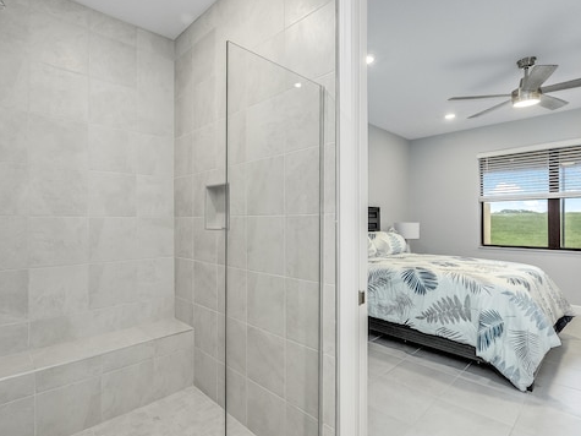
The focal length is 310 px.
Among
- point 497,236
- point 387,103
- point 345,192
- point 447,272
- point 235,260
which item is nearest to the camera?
point 235,260

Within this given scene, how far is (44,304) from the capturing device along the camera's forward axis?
1.90 metres

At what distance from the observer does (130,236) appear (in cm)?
227

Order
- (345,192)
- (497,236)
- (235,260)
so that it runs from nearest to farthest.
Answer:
(235,260), (345,192), (497,236)

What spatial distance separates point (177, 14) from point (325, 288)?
7.08 feet

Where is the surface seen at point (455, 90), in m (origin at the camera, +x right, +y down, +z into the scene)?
(1.95, -1.51, 3.81)

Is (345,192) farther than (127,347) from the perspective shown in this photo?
No

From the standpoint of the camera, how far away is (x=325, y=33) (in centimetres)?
136

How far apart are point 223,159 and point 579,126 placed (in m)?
4.88

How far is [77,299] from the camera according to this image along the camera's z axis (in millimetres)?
2020

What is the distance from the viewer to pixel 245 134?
107cm

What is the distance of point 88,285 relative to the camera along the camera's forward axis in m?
2.07

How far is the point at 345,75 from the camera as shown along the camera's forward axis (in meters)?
1.27

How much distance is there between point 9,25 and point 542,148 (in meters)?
5.95

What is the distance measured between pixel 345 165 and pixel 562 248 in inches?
188

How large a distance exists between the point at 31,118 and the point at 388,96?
3.64 meters

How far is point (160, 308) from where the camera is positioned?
2415 mm

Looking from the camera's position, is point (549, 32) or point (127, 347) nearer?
point (127, 347)

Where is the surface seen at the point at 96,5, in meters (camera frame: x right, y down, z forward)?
(-1.32, -1.43, 2.08)

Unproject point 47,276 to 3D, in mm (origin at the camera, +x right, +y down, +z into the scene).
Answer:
(-1556, 372, 1909)

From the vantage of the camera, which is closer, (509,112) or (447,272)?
(447,272)

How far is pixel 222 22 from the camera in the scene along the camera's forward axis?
2.03 metres

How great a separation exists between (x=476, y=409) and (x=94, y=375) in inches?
96.3
